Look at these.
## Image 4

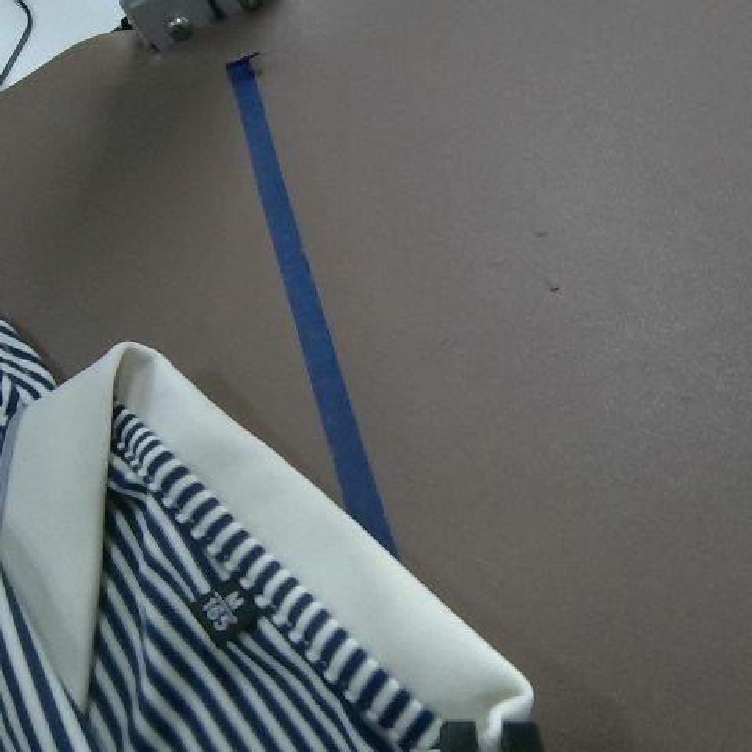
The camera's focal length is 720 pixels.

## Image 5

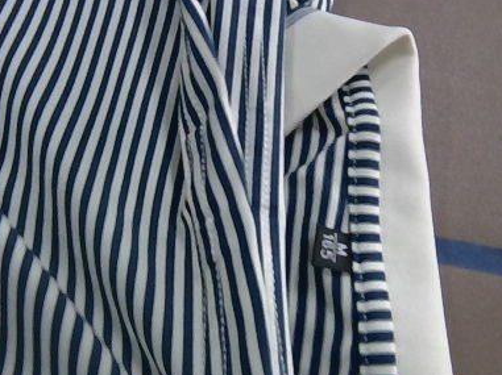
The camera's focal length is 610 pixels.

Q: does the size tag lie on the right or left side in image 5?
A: right
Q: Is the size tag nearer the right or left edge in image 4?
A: left
